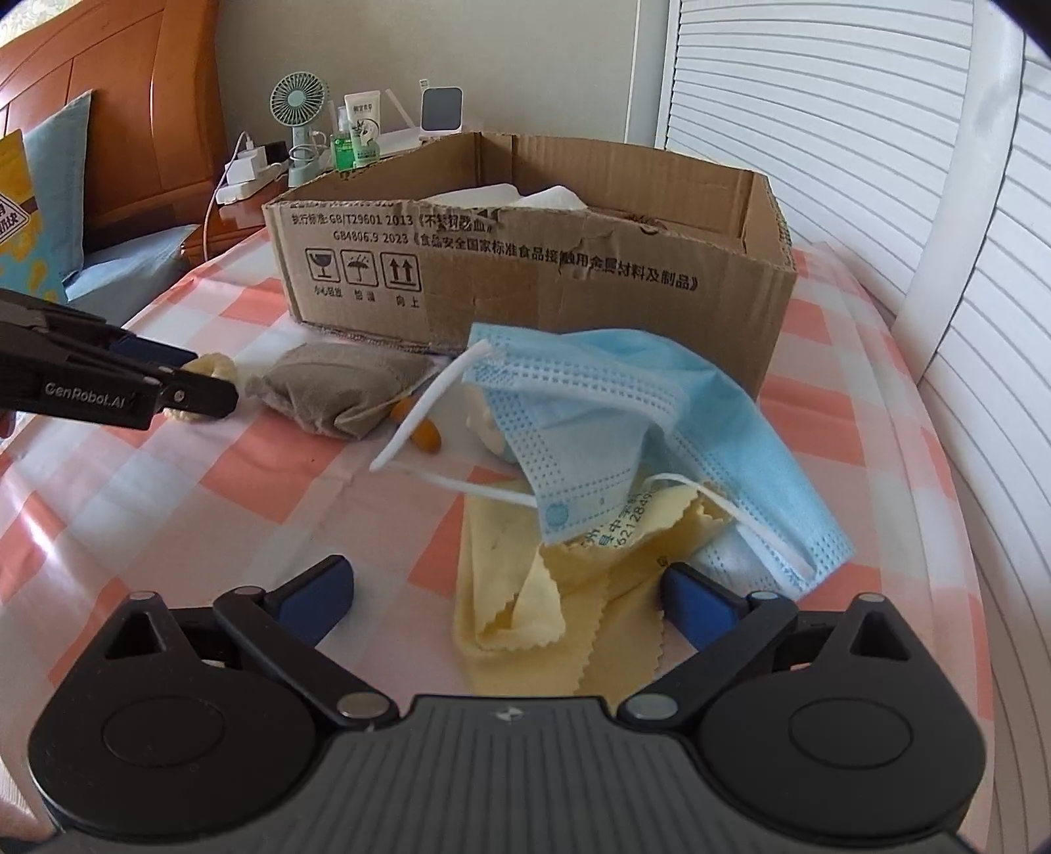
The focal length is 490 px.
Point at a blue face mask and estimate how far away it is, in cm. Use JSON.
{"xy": [589, 410], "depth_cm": 13.4}
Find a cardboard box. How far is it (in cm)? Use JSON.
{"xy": [680, 250], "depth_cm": 15.8}
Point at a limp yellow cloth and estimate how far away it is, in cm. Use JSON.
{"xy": [567, 618], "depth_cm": 13.0}
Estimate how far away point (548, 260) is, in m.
0.18
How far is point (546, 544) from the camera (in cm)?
13.2
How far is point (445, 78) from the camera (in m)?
0.75
